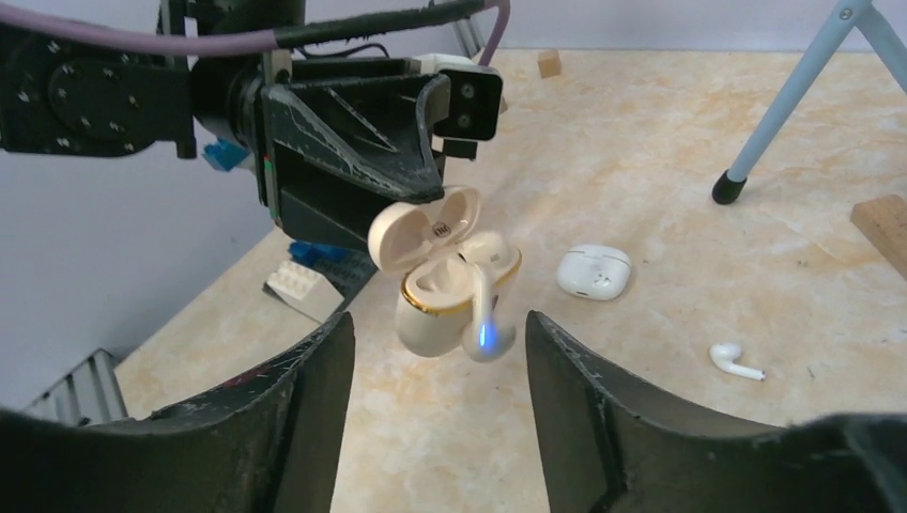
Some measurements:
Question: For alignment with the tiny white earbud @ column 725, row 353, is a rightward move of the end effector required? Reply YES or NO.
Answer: YES

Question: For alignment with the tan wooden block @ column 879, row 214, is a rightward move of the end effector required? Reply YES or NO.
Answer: YES

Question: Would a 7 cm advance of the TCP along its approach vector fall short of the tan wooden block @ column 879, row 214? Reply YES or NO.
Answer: YES

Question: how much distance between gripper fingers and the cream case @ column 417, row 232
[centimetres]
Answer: 3.1 cm

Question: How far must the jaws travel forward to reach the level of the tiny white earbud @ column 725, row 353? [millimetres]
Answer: 59 mm

